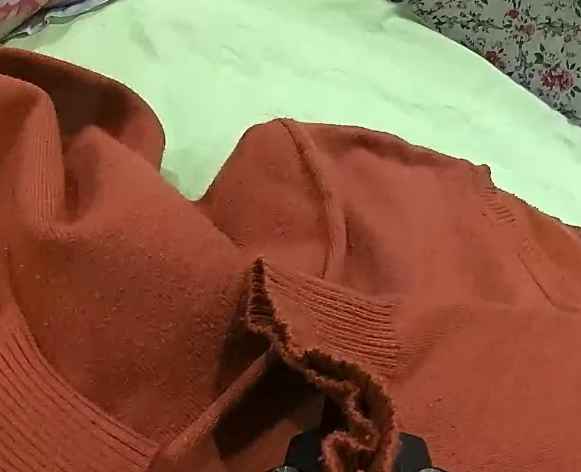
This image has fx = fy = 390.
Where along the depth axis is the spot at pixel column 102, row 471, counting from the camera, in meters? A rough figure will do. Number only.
0.09
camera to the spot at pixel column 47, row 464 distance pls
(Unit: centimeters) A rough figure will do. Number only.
8
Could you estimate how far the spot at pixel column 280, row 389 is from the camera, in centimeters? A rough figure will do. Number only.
12
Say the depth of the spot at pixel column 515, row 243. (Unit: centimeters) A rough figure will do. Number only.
24
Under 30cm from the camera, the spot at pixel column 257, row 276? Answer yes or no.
Yes.
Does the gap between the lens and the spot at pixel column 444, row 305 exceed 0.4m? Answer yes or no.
No.
